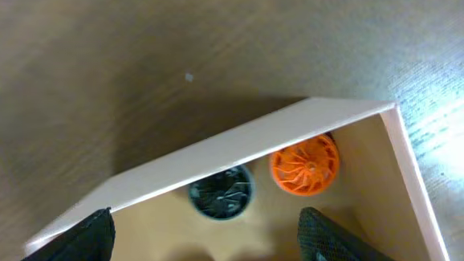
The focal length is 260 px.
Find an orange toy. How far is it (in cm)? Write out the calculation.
Position in the image: (306, 165)
Endpoints: (274, 180), (338, 156)
Apparent size = sqrt((338 - 274)^2 + (180 - 156)^2) = 68 px
Physical size ≈ 5.0 cm
Distance = focal length * physical size / apparent size = 260 * 5.0 / 68 = 19.1 cm
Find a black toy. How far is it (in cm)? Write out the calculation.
Position in the image: (221, 190)
Endpoints: (194, 206), (252, 185)
Apparent size = sqrt((252 - 194)^2 + (206 - 185)^2) = 62 px
Physical size ≈ 4.8 cm
Distance = focal length * physical size / apparent size = 260 * 4.8 / 62 = 20.1 cm
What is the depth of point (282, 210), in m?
0.227
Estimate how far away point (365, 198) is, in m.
0.196
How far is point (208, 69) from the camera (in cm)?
21.5
